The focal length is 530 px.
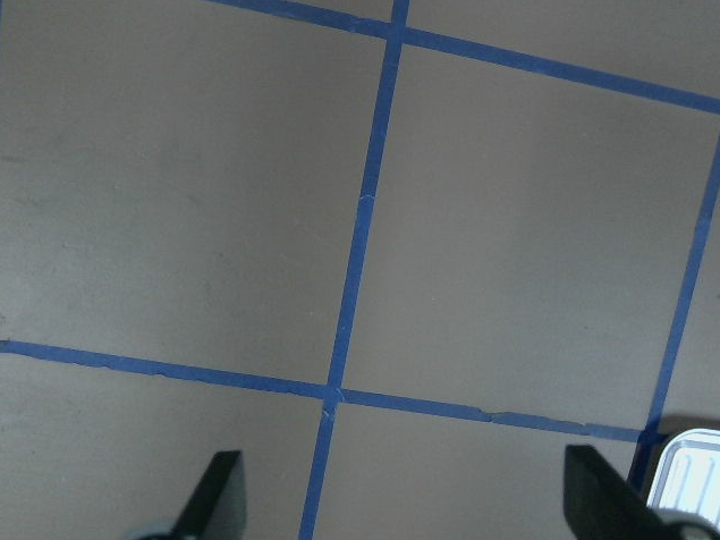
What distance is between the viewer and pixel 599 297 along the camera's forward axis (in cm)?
37.0

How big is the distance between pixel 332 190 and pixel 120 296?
0.15m

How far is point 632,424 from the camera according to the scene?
38.9 centimetres

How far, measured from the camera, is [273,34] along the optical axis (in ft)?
1.06

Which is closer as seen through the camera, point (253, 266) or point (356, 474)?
point (253, 266)

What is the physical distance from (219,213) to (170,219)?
0.03 metres

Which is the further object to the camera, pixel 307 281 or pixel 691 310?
pixel 691 310

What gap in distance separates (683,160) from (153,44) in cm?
35.3

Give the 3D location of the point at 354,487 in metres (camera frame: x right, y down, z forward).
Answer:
(-0.004, 0.155, 0.377)

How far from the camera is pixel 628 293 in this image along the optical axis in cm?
37.1

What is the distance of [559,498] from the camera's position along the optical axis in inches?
15.48

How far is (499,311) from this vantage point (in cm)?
36.5

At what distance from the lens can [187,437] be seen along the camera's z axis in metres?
0.36

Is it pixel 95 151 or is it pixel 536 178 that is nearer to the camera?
pixel 95 151

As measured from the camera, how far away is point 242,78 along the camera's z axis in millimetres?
325

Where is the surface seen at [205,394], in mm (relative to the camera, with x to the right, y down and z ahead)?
(-104, 84, 356)

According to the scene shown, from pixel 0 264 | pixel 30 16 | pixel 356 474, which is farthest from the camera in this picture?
pixel 356 474

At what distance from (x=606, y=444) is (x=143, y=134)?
0.39 m

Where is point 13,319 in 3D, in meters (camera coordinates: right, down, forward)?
(-0.222, 0.032, 0.337)

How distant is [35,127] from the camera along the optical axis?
32.0 centimetres

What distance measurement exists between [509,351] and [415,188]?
0.433ft

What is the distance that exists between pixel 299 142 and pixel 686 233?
0.899ft

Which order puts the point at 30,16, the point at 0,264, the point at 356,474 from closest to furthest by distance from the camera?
1. the point at 30,16
2. the point at 0,264
3. the point at 356,474
